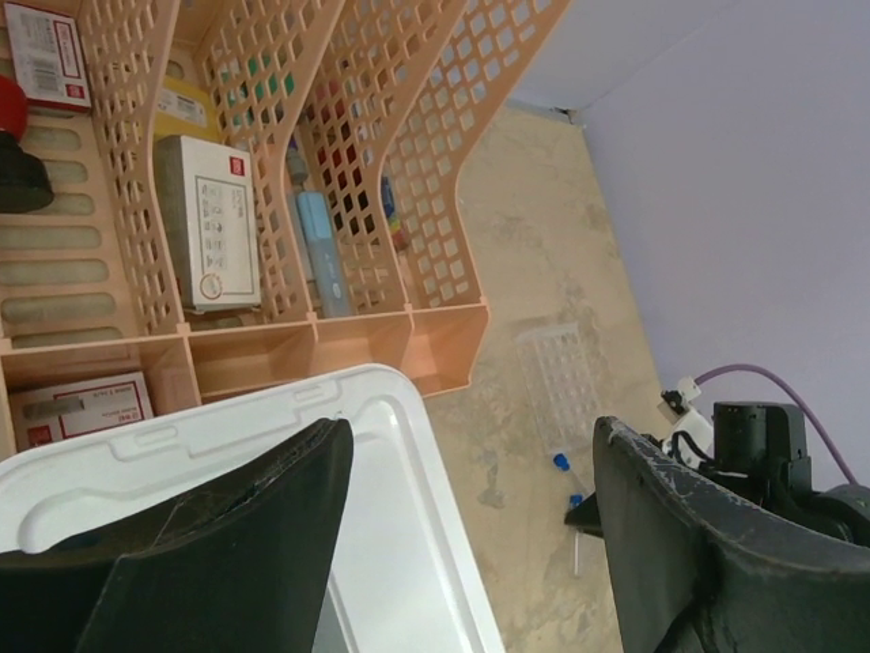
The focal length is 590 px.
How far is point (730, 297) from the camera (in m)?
0.757
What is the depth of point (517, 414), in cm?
61.2
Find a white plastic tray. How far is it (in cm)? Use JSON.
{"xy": [405, 599], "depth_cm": 30.1}
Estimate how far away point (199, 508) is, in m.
0.086
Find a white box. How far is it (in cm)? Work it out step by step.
Pixel: (201, 169)
Edges: (200, 141), (214, 309)
Apparent size = √((214 − 200)² + (309 − 141)²) = 169 px
Physical size ≈ 11.1 cm
Distance = focal length × physical size / apparent size = 590 × 11.1 / 169 = 38.8 cm
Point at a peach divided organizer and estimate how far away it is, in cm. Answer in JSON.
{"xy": [374, 80], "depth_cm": 43.6}
